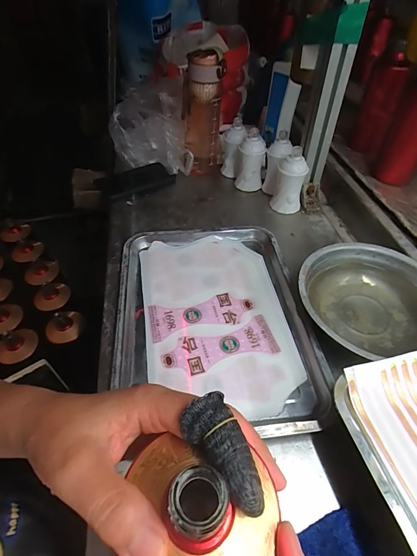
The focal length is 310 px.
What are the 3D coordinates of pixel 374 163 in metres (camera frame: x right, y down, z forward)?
(0.348, -0.239, 0.655)

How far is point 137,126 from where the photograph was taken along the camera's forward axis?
2.300ft

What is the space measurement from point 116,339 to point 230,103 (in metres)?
0.734

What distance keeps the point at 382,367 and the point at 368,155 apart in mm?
531

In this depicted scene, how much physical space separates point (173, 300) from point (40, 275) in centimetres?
46.2

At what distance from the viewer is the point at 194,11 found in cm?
92.9

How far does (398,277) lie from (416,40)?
1.267 m

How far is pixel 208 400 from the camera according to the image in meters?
0.167

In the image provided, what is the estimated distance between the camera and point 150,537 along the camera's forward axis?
5.40 inches

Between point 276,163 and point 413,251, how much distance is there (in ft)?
0.962

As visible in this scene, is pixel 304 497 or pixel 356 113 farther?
pixel 356 113

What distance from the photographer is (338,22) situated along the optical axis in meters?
0.438

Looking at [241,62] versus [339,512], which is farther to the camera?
[241,62]

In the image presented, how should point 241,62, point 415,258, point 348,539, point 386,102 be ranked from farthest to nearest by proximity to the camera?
1. point 241,62
2. point 386,102
3. point 415,258
4. point 348,539

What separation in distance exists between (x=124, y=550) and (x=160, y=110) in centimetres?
77.1

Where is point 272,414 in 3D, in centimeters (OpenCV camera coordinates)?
(7.3, 15.5, 35.5)

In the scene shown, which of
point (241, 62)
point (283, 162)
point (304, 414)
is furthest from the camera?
point (241, 62)

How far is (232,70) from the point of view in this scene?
2.482 feet

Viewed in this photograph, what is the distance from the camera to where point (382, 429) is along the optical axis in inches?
11.76

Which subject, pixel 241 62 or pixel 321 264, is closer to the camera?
pixel 321 264

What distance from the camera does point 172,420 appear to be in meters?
0.169

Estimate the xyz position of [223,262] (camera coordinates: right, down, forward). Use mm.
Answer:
(25, -26, 518)

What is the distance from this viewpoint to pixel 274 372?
0.388 m
